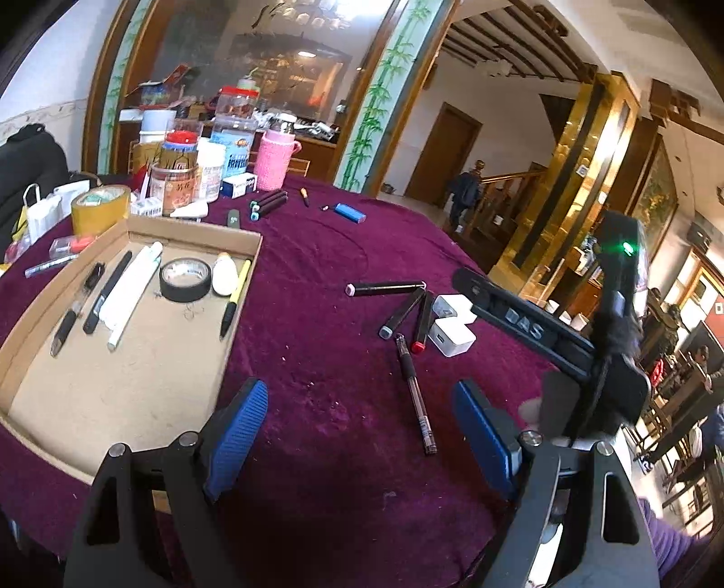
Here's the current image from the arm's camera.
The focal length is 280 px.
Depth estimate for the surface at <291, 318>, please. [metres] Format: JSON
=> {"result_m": 0.285}
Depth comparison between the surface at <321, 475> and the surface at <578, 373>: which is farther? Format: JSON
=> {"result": "surface at <321, 475>"}
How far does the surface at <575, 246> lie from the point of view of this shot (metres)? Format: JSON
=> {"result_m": 1.800}
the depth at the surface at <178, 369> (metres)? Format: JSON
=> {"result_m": 0.179}
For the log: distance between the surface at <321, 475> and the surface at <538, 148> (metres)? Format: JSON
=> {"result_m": 5.921}
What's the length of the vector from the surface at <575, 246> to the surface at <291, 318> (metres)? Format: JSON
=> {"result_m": 2.471}
